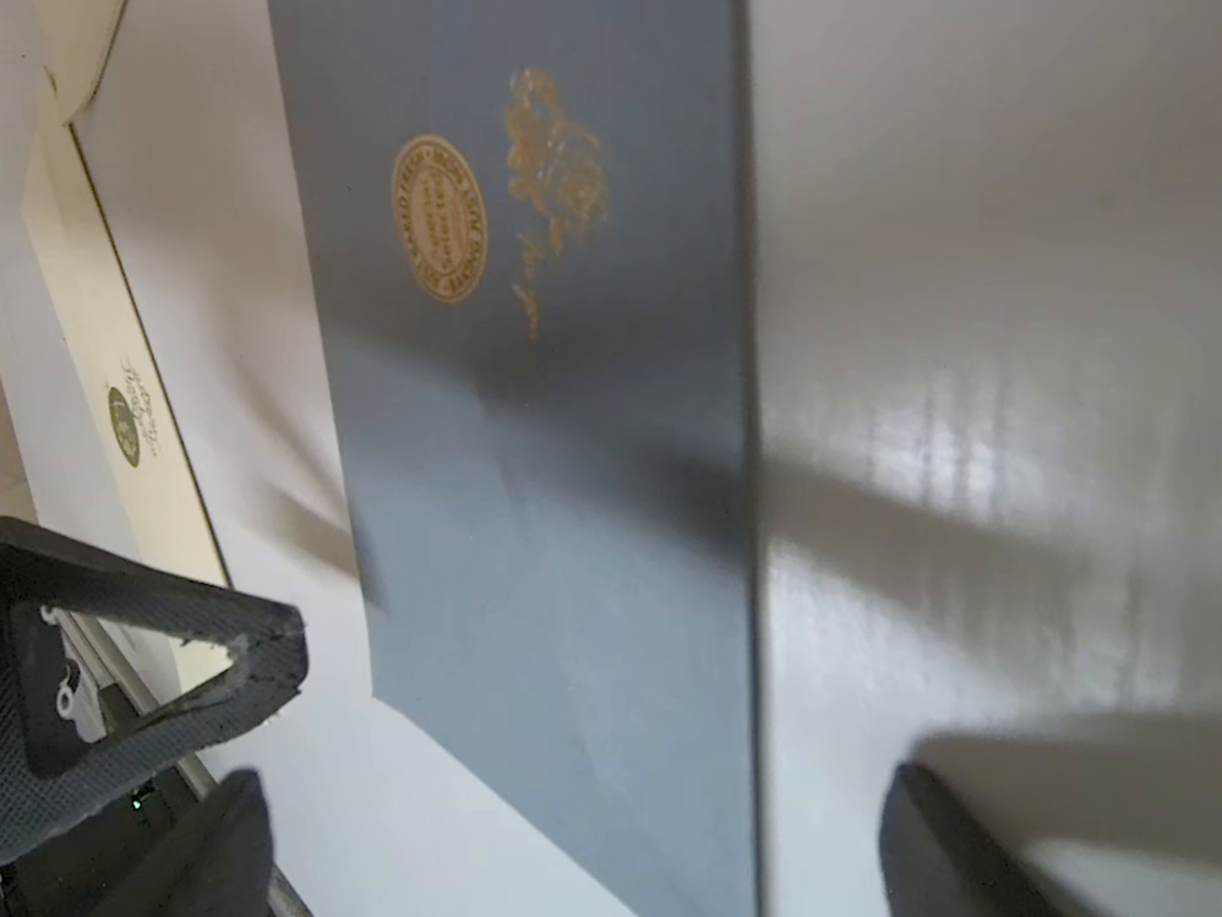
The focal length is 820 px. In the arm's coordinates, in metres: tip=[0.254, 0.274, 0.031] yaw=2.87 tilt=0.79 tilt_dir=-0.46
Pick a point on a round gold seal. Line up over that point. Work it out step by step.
Round gold seal: pixel (437, 197)
Where the gripper would land: (723, 689)
Error right in the picture ≈ -0.061 m
Error up in the picture ≈ 0.057 m
Picture right, in the arm's axes = (cos(yaw), sin(yaw)) = (cos(2.87), sin(2.87)) = (-0.963, 0.268)
Picture up, in the arm's axes = (-sin(yaw), cos(yaw)) = (-0.268, -0.963)
Move = error right × picture right + error up × picture up = -0.061 × (-0.963, 0.268) + 0.057 × (-0.268, -0.963) = (0.043, -0.071) m
Goal = tip + move = (0.254, 0.274) + (0.043, -0.071) = (0.297, 0.203) m
Distance to move = √(0.043² + (-0.071)²) = 0.083 m
Lined up before the move (within 0.02 m)? 0.083 ≥ 0.02, so no
